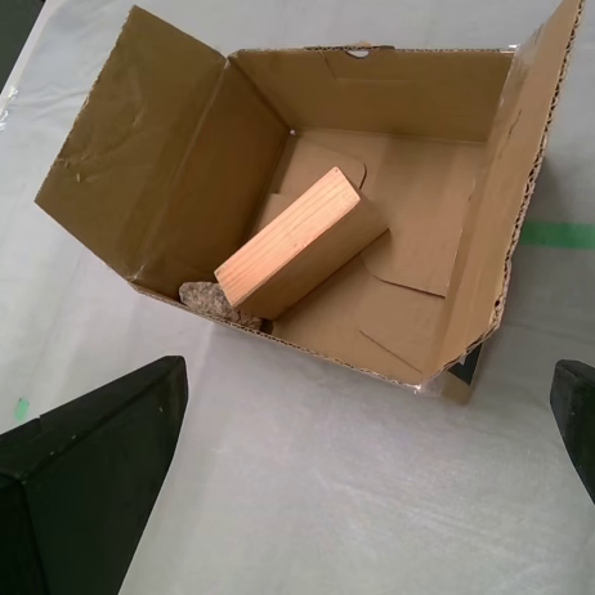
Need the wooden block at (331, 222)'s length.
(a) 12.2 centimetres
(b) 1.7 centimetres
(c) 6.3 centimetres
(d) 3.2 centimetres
a

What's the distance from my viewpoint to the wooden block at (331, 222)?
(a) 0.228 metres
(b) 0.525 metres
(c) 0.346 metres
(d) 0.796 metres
c

